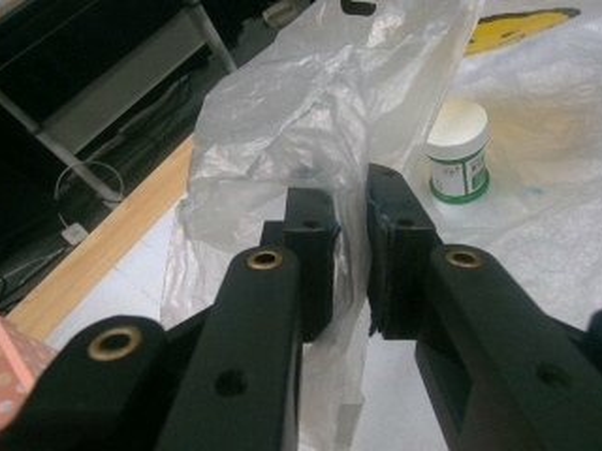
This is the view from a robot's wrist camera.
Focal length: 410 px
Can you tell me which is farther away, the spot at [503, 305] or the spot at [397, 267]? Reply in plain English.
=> Probably the spot at [397, 267].
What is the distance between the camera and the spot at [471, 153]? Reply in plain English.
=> 232 mm.
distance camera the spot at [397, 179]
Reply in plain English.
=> The camera is 113 mm from the spot at [397, 179].
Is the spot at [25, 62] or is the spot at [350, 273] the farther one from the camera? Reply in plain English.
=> Farther: the spot at [25, 62]
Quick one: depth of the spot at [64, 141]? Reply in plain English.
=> That's 1471 mm.
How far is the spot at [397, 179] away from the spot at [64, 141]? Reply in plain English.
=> Around 1630 mm.
